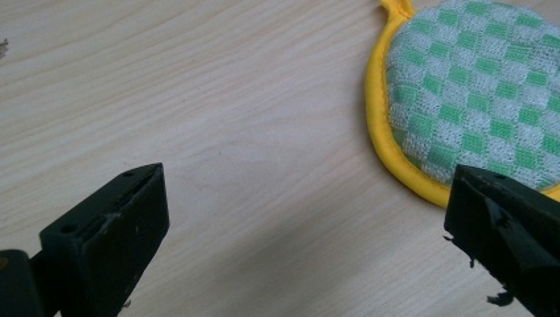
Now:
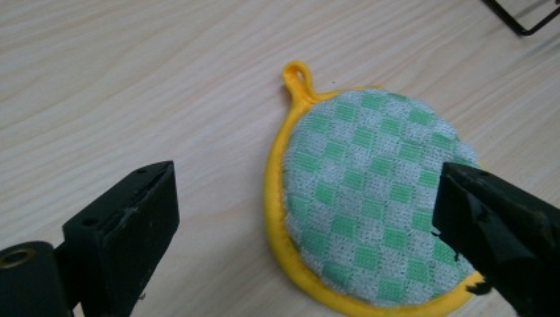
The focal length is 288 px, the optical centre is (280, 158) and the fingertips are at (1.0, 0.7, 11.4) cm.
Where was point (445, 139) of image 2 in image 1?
[558, 40]
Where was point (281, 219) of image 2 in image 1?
[385, 112]
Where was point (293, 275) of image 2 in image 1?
[394, 165]
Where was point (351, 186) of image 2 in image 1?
[457, 81]
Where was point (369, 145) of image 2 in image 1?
[473, 47]
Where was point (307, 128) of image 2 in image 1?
[410, 30]
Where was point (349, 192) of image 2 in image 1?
[455, 85]
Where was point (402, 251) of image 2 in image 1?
[509, 140]
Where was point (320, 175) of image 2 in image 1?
[426, 69]
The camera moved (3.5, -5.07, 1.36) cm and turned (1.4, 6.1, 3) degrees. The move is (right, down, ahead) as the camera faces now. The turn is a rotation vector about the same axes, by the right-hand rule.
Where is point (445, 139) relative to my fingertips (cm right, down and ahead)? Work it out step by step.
Match in image 1: (558, 40)
Lens distortion: small
Without the rotation = (558, 40) rotated by (-1.4, -6.1, -3) degrees = (496, 46)
Shift in y = 46 - 139 = -93 px
Pixels from centre = 46 - 158 = -112 px
Depth = (focal length * move down - pixels from centre * move ahead) / shift = (288 * (-5.07) - (-112) * 1.36) / (-93) = (-1460.16 - (-152.32)) / (-93) = -1307.84 / (-93) = 14.1 cm
Right of the camera = (x - centre x) * depth / focal length = (445 - 280) * 14.1 / 288 = 8.1 cm
Down from the camera = (y - centre y) * depth / focal length = (139 - 158) * 14.1 / 288 = -0.9 cm
From the fingertips = (right, down, depth) - fingertips = (8.1, -0.9, 14.1) - (1.0, 0.7, 11.4) = (7.1, -1.6, 2.7) cm
Between the fingers? no
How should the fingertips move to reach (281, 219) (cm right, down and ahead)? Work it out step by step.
Match in image 1: (385, 112)
Lens distortion: small
Without the rotation = (385, 112) rotated by (-1.4, -6.1, -3) degrees = (349, 116)
Shift in y = 116 - 219 = -103 px
Pixels from centre = 116 - 158 = -42 px
Depth = (focal length * move down - pixels from centre * move ahead) / shift = (288 * (-5.07) - (-42) * 1.36) / (-103) = (-1460.16 - (-57.12)) / (-103) = -1403.04 / (-103) = 13.6 cm
Right of the camera = (x - centre x) * depth / focal length = (281 - 280) * 13.6 / 288 = 0.0 cm
Down from the camera = (y - centre y) * depth / focal length = (219 - 158) * 13.6 / 288 = 2.9 cm
From the fingertips = (right, down, depth) - fingertips = (0.0, 2.9, 13.6) - (1.0, 0.7, 11.4) = (-1.0, 2.2, 2.2) cm
Between the fingers? no
